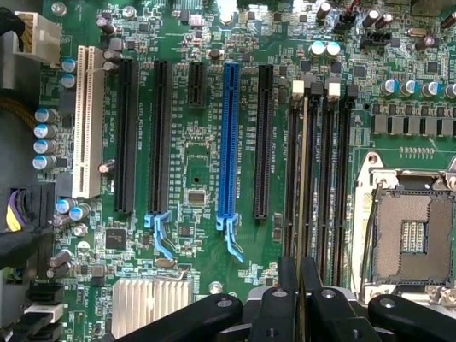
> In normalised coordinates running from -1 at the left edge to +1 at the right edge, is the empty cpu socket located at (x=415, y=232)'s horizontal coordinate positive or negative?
positive
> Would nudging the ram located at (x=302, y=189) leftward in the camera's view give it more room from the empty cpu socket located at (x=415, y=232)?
yes
